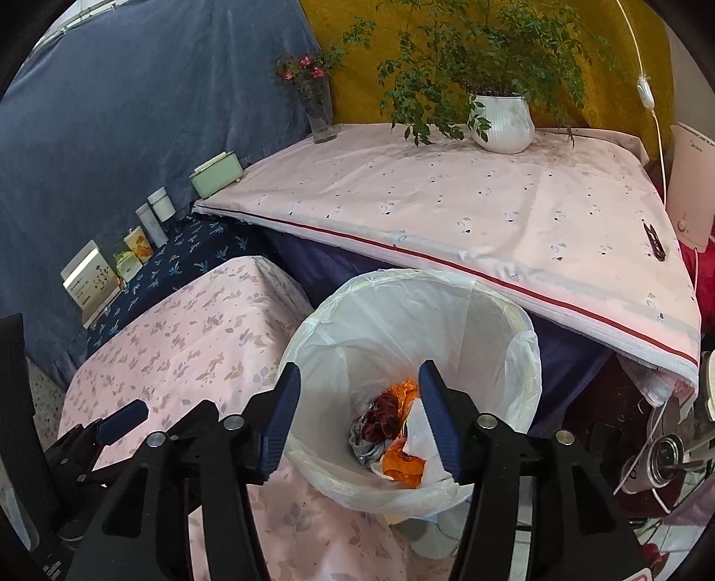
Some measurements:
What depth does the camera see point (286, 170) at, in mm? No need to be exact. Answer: 791 millimetres
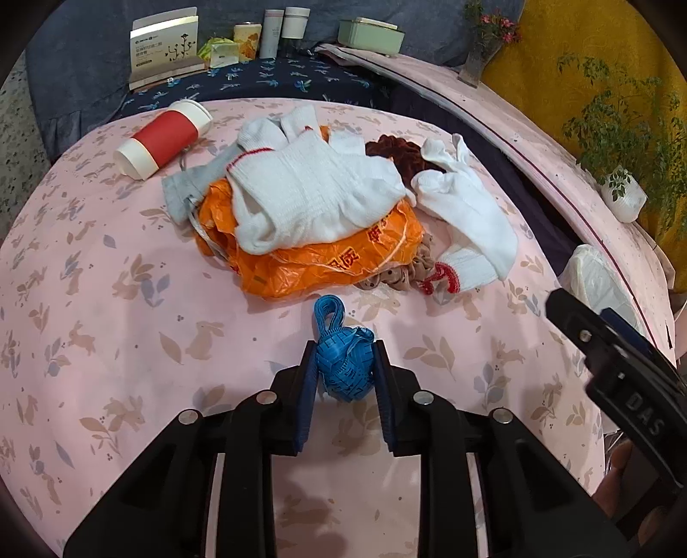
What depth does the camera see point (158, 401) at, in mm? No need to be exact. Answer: 101 millimetres
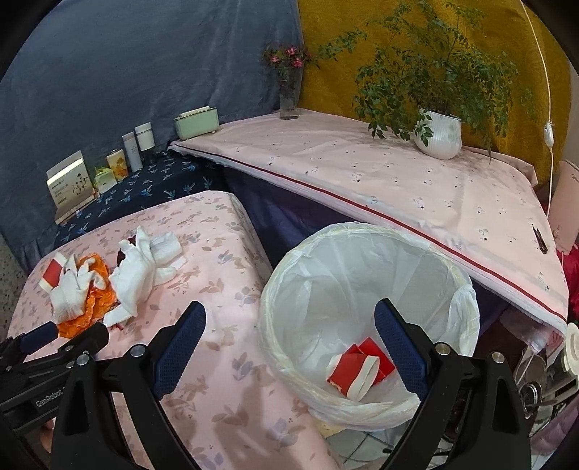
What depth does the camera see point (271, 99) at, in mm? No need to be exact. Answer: 1102 millimetres
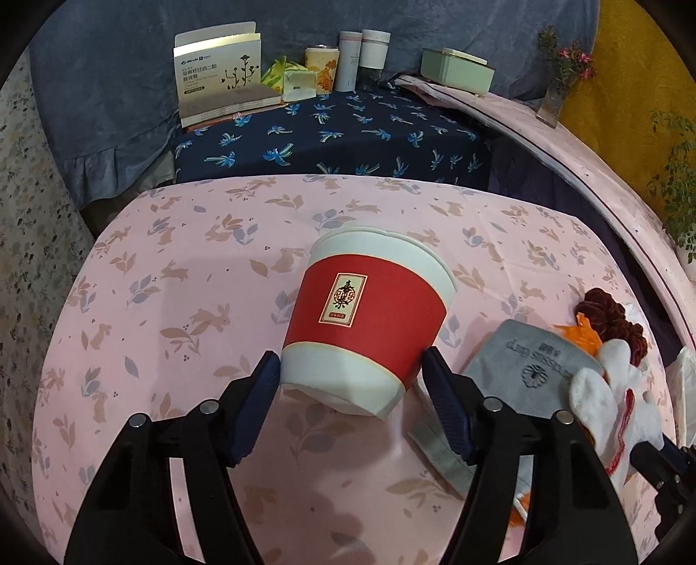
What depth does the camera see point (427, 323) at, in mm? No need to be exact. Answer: 121 millimetres
